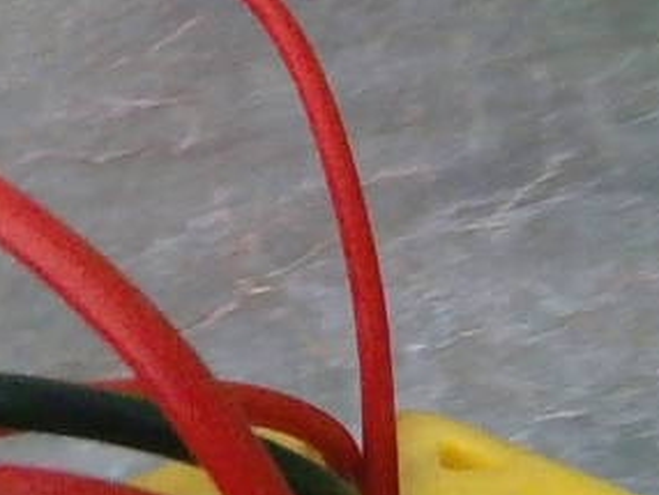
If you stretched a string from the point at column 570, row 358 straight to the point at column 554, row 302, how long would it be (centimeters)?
1.4

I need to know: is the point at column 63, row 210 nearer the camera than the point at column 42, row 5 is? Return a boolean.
True

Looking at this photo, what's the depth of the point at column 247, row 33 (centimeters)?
32.1

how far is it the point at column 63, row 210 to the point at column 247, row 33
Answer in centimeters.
10.0

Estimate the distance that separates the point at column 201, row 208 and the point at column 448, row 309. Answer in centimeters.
10.4

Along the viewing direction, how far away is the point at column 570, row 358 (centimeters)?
21.6

